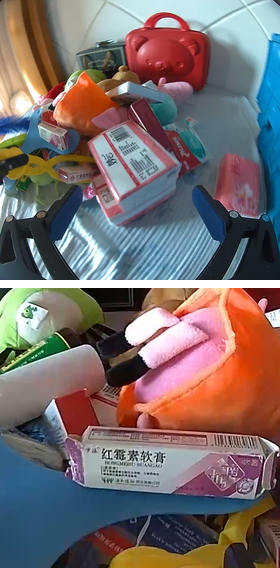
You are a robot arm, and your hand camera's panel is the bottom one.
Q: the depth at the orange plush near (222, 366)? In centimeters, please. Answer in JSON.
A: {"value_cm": 16.2}
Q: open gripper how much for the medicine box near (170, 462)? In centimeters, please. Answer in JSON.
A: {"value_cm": 3.3}
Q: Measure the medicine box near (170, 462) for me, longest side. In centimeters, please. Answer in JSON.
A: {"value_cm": 11.6}
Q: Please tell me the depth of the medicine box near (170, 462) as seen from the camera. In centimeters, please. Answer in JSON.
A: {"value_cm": 16.8}
